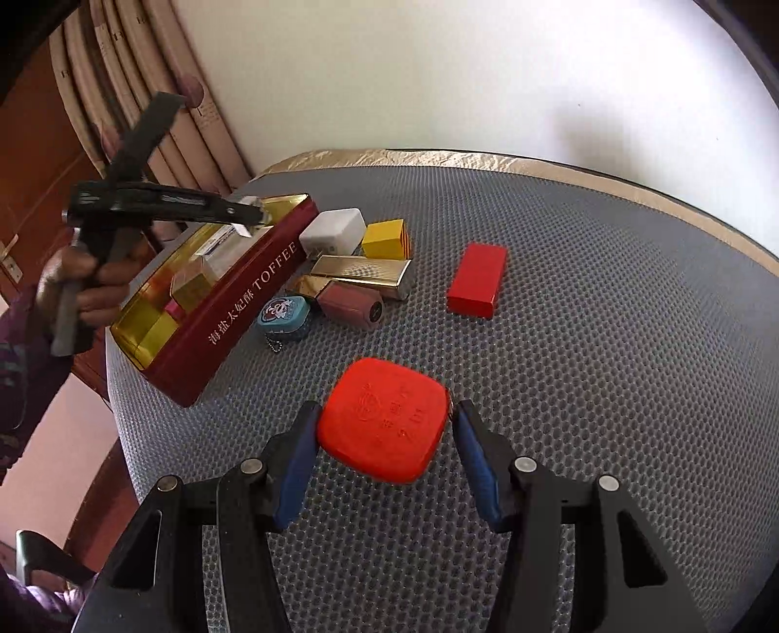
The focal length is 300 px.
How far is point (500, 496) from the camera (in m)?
0.066
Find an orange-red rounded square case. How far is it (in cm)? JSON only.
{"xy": [384, 419], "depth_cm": 10.7}
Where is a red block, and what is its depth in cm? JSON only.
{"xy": [477, 280], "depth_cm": 19.5}
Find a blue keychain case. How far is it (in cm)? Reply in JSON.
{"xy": [284, 314], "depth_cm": 21.1}
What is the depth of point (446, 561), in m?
0.110
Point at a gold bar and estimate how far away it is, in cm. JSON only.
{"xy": [360, 273], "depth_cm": 22.3}
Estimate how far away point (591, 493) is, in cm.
6.2
